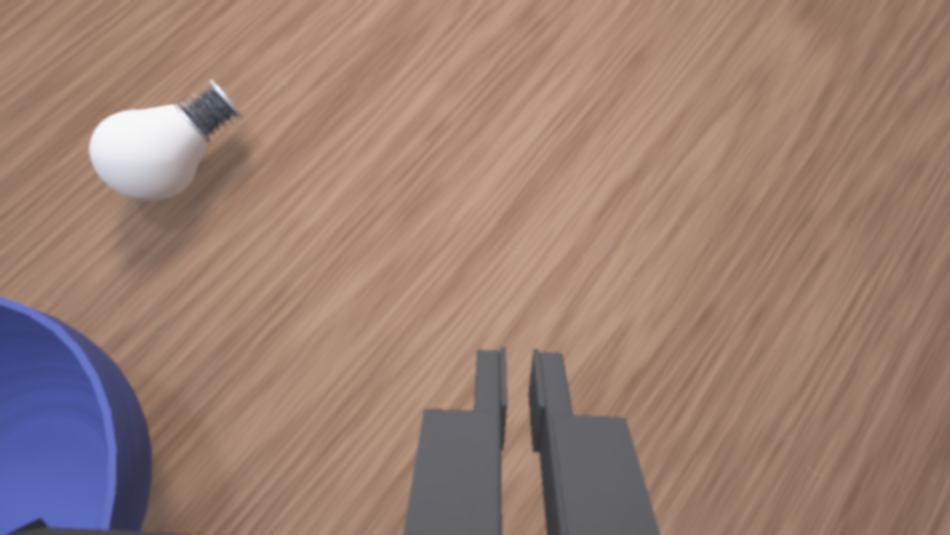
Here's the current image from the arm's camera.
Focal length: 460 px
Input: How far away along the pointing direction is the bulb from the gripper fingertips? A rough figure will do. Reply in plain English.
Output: Measured along the approach axis, the fingertips are short of the bulb by 0.15 metres.
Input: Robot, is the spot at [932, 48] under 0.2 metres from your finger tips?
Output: no
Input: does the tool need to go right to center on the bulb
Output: no
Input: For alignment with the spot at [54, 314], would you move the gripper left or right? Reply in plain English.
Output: With the gripper as reference, the spot at [54, 314] sits to the left.
